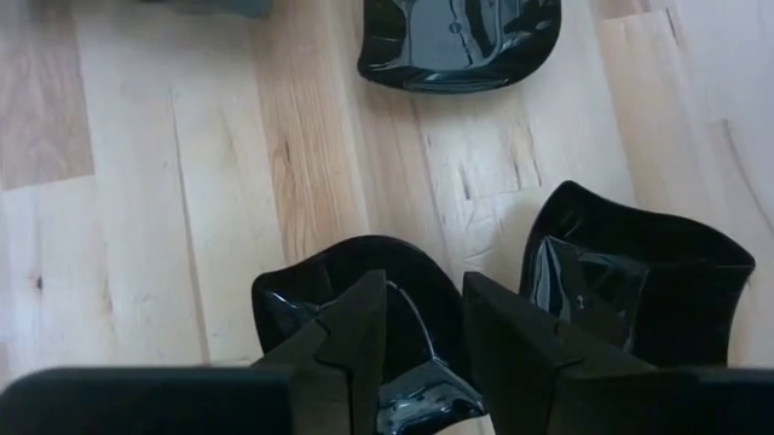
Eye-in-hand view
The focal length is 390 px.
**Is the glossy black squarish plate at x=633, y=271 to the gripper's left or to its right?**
I'm going with right.

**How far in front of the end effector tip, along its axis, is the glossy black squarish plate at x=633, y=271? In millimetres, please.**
It's 61 mm.

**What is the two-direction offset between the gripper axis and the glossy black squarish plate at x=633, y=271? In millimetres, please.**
Move the gripper 100 mm to the right and 28 mm down.

